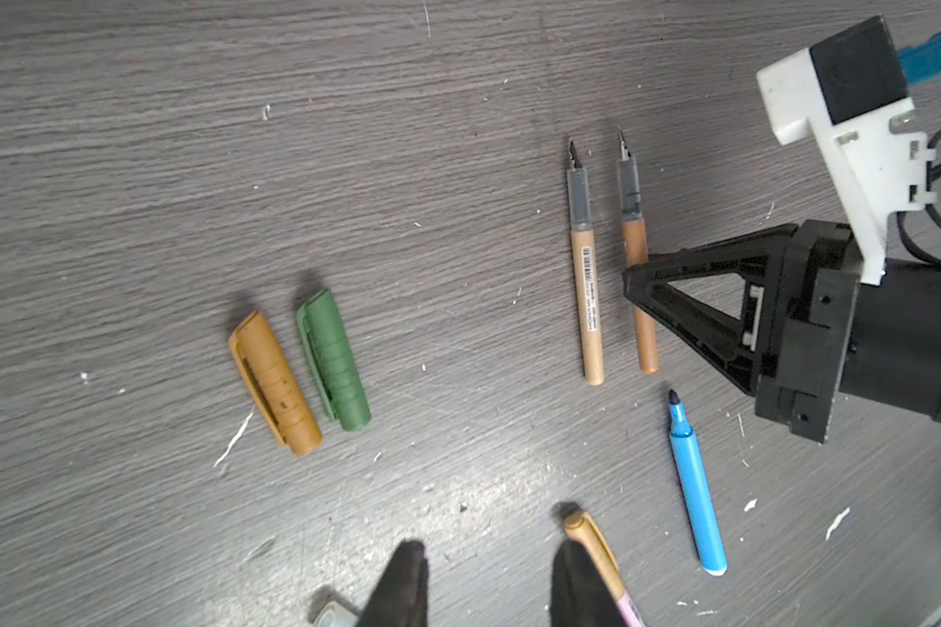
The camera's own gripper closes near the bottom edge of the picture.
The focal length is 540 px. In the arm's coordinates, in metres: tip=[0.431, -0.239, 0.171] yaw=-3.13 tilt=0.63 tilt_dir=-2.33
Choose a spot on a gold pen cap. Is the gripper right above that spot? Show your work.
Gold pen cap: at (255, 349)
Where the gripper would land: (319, 392)
Offset right in the image ≈ -0.025 m
Offset up in the image ≈ 0.019 m
Image right, in the arm's axes = (cos(yaw), sin(yaw)) = (cos(-3.13), sin(-3.13)) = (-1.000, -0.012)
Image up, in the arm's axes = (-sin(yaw), cos(yaw)) = (0.012, -1.000)
Move = offset right · image right + offset up · image up = -0.025 · (-1.000, -0.012) + 0.019 · (0.012, -1.000) = (0.025, -0.019) m
Target = tip + move = (0.431, -0.239) + (0.025, -0.019) = (0.456, -0.258) m
Distance to move = √(0.025² + (-0.019)²) = 0.031 m
Lined up (within 0.02 m)? 0.031 ≥ 0.02, so no
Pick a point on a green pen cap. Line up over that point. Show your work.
Green pen cap: at (319, 326)
Where the gripper would land: (319, 392)
Offset right in the image ≈ -0.001 m
Offset up in the image ≈ 0.026 m
Image right, in the arm's axes = (cos(yaw), sin(yaw)) = (cos(-3.13), sin(-3.13)) = (-1.000, -0.012)
Image up, in the arm's axes = (-sin(yaw), cos(yaw)) = (0.012, -1.000)
Move = offset right · image right + offset up · image up = -0.001 · (-1.000, -0.012) + 0.026 · (0.012, -1.000) = (0.001, -0.026) m
Target = tip + move = (0.431, -0.239) + (0.001, -0.026) = (0.432, -0.265) m
Distance to move = √(0.001² + (-0.026)²) = 0.026 m
Lined up before moving (within 0.02 m)? 0.026 ≥ 0.02, so no
